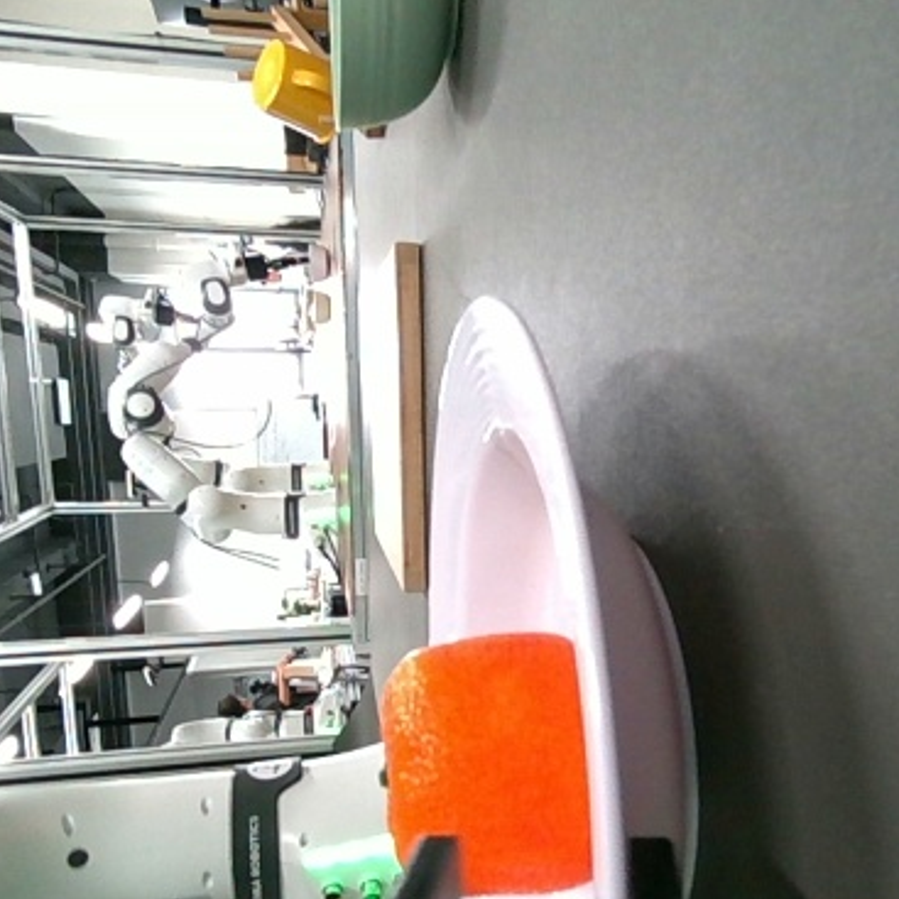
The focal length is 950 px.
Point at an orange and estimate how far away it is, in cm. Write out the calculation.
Pixel: (491, 765)
Edges: (477, 638), (494, 895)
Size in the image = √((494 - 477)² + (895 - 638)²) = 258 px
True size ≈ 5.4 cm
Distance = focal length × true size / size in the image = 950 × 5.4 / 258 = 19.9 cm
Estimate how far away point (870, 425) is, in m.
0.13
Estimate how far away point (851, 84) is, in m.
0.13
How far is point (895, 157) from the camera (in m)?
0.12
